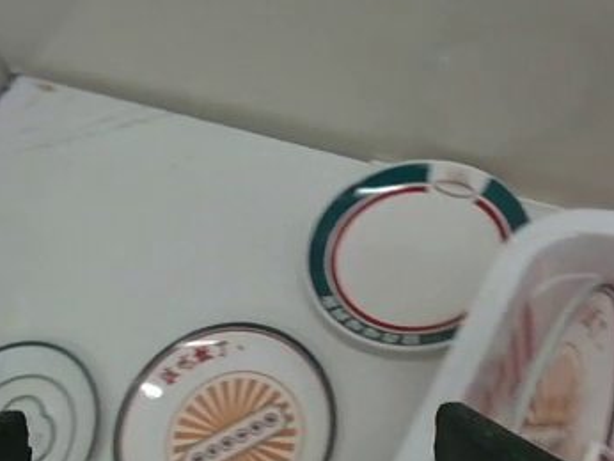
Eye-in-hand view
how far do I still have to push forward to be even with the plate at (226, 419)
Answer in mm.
Close to 218 millimeters.

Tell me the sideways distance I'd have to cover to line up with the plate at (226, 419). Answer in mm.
16 millimeters left to line up with the plate at (226, 419).

